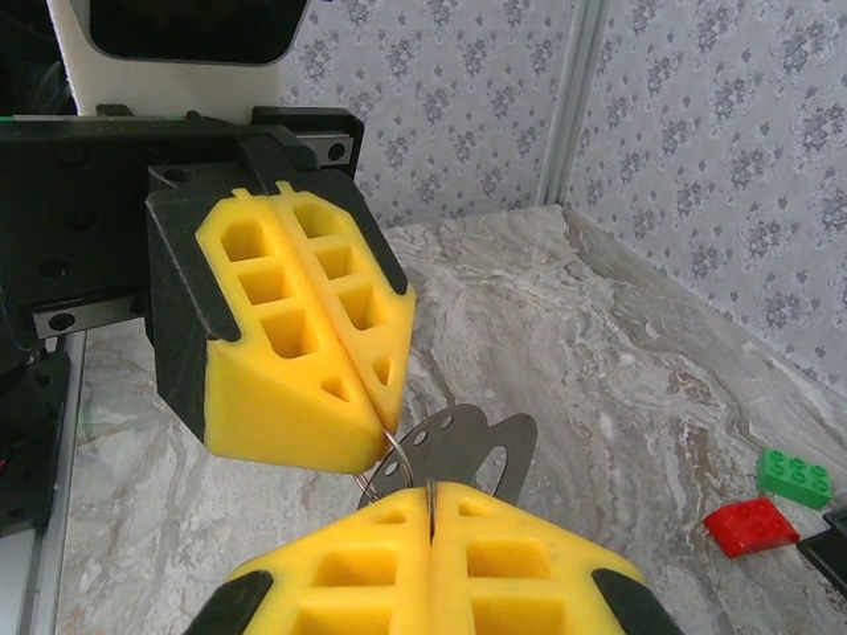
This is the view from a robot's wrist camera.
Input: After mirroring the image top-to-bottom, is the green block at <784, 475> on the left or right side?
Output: right
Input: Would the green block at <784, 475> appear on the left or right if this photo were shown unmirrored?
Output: right
